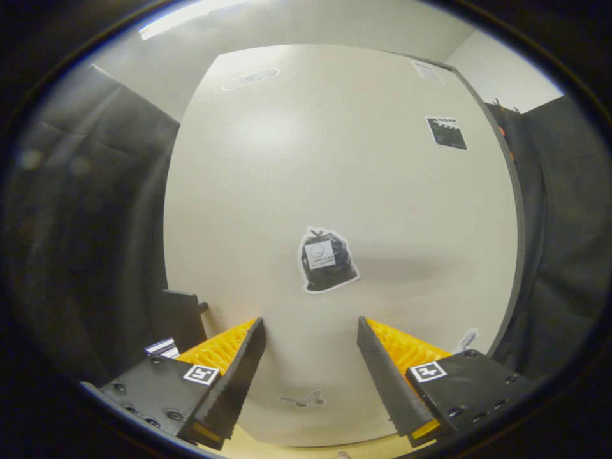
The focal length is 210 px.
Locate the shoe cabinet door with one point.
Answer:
(348, 192)

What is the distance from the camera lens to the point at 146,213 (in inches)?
25.16

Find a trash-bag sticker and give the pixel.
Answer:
(326, 261)

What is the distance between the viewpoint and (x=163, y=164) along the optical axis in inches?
27.86

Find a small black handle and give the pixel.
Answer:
(183,312)

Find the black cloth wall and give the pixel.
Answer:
(88,210)

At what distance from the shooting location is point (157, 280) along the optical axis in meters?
0.652

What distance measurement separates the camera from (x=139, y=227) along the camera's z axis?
602 mm
